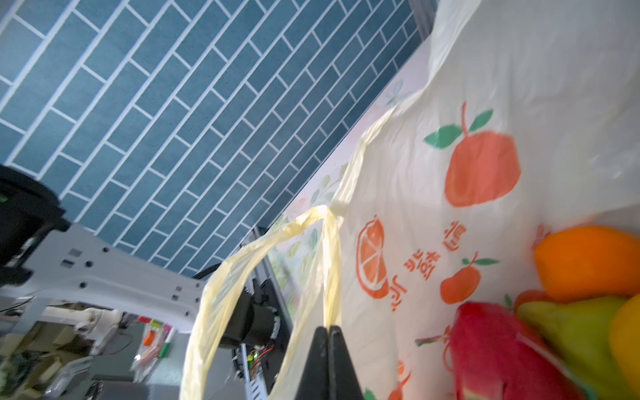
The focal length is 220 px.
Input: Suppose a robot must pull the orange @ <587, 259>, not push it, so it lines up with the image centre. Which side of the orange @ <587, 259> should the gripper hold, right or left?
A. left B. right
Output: A
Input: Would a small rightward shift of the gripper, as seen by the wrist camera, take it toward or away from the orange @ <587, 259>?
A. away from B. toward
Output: B
